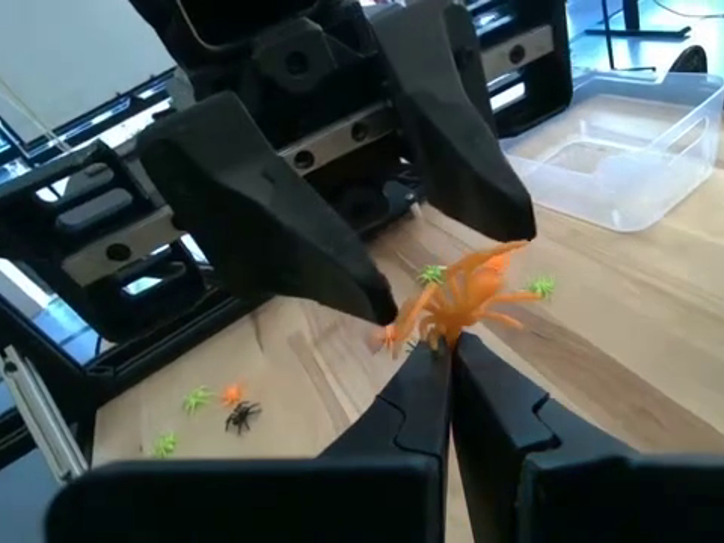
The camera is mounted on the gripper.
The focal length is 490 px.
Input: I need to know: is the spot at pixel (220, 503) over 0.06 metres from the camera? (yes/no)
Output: No.
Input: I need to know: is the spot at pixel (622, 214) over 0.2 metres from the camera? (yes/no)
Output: Yes.
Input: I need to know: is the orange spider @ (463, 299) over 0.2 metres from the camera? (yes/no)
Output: No.
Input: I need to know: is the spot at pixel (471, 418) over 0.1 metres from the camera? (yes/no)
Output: No.
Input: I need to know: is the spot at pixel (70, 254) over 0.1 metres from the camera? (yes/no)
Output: Yes.
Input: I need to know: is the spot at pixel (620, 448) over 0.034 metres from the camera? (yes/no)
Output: Yes.
